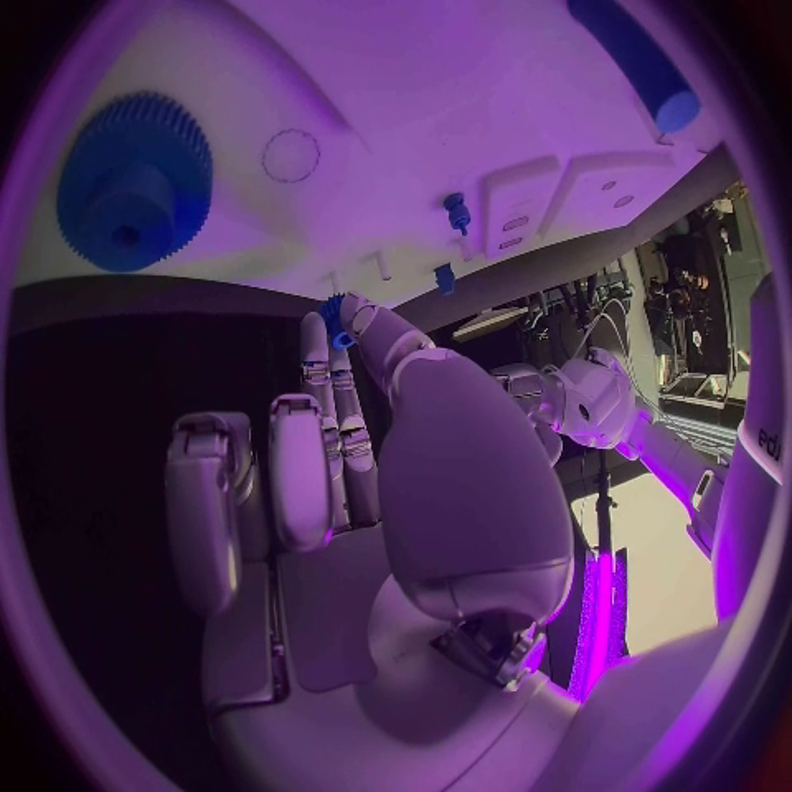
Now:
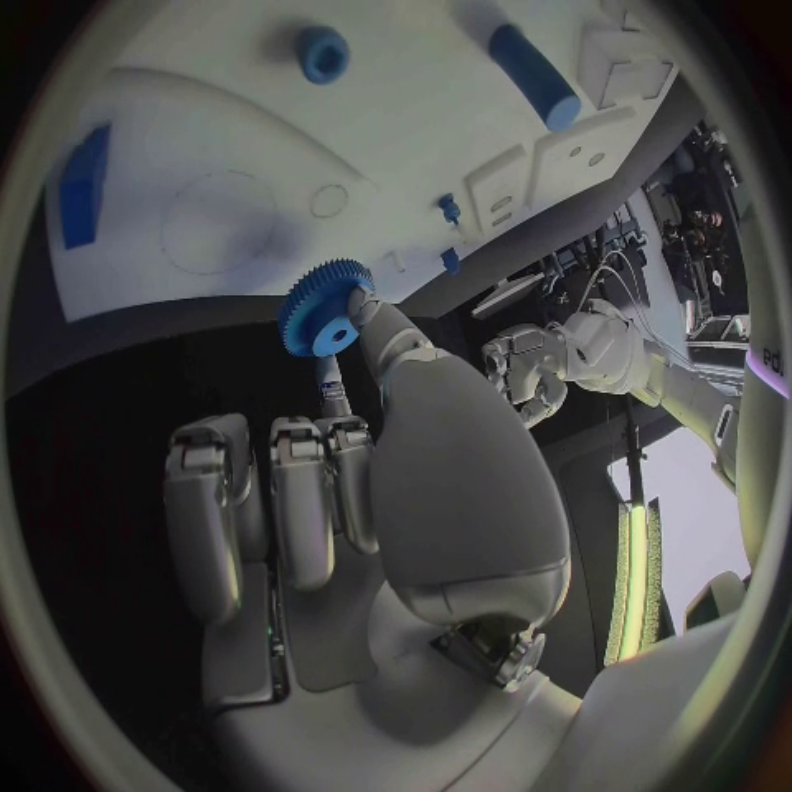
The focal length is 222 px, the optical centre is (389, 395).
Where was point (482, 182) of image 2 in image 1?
[502, 189]
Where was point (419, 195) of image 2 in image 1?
[423, 184]
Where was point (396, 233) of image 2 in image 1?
[386, 229]
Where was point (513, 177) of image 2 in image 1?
[539, 194]
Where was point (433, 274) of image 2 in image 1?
[421, 290]
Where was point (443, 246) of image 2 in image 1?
[438, 259]
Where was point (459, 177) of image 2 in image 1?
[476, 175]
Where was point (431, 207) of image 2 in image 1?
[434, 204]
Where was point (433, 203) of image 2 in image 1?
[437, 201]
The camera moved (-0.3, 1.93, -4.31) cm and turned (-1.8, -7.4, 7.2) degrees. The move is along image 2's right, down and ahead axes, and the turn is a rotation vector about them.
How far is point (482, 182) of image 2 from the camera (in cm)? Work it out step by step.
Match in image 1: (502, 189)
Lens distortion: too large to triangulate
Estimated depth ≈ 13.3 cm
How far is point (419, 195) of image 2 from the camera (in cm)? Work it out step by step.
Match in image 1: (423, 184)
Lens distortion: too large to triangulate
Estimated depth ≈ 13.9 cm
